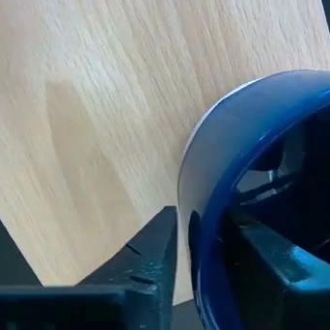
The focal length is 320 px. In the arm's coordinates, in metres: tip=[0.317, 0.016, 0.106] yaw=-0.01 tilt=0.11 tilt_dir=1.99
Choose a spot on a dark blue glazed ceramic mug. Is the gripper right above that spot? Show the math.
Dark blue glazed ceramic mug: at (323, 190)
Spot straight below the gripper: (207, 225)
Gap right in the picture: about 0.066 m
Gap up in the picture: about -0.007 m, after correcting for the viewing angle (in raw pixels, the point is above the landing spot)
Picture right, in the arm's axes = (cos(yaw), sin(yaw)) = (cos(-0.01), sin(-0.01)) = (1.000, -0.010)
Picture up, in the arm's axes = (-sin(yaw), cos(yaw)) = (0.010, 1.000)
Move = gap right * picture right + gap up * picture up = 0.066 * (1.000, -0.010) + (-0.007) * (0.010, 1.000) = (0.066, -0.008) m
New position = tip + move = (0.317, 0.016) + (0.066, -0.008) = (0.383, 0.008) m
Distance to move = sqrt(0.066^2 + (-0.008)^2) = 0.066 m
Lined up (within 0.02 m)? 0.066 >= 0.02, so no
